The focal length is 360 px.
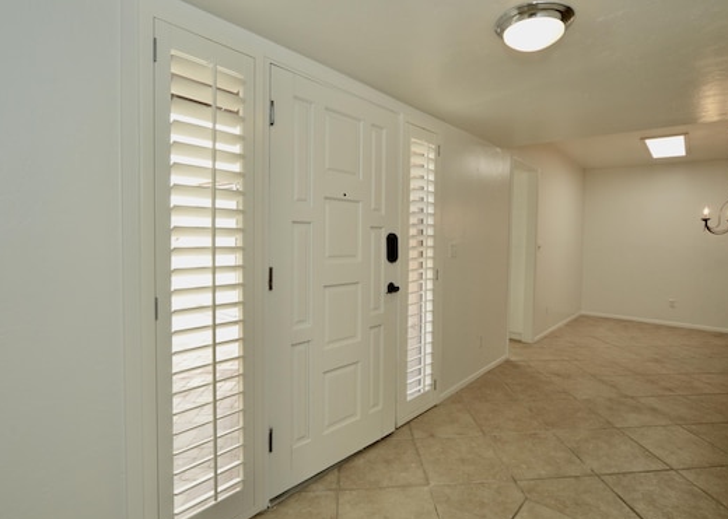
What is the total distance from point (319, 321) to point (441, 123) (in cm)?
187

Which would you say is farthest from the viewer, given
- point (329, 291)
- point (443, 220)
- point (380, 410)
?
point (443, 220)

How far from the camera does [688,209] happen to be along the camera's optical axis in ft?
17.3

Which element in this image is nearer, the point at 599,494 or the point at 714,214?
the point at 599,494

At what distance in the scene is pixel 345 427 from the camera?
2235 millimetres

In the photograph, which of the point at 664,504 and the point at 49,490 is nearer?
the point at 49,490

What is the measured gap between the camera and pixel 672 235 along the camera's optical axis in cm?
542

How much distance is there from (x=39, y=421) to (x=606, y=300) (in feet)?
23.8

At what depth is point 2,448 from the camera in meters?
1.19

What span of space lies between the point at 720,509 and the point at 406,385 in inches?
71.9

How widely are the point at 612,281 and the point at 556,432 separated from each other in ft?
15.3

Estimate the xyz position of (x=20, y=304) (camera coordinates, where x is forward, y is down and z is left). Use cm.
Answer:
(121, 14, 106)

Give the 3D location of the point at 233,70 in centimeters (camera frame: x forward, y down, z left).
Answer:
(162, -84, 57)

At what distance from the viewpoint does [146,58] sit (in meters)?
1.39

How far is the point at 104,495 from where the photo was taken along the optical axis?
1.39 meters

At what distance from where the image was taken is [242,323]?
5.56 ft

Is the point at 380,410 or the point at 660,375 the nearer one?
the point at 380,410

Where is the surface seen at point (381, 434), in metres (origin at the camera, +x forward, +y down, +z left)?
(2.48, 1.19, -0.13)

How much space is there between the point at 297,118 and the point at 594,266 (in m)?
6.31

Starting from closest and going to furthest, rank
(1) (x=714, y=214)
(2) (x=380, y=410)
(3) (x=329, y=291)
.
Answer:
1. (3) (x=329, y=291)
2. (2) (x=380, y=410)
3. (1) (x=714, y=214)

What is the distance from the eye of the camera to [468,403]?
3051 mm

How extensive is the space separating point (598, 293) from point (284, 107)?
6.51 meters

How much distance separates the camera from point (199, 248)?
5.04 feet
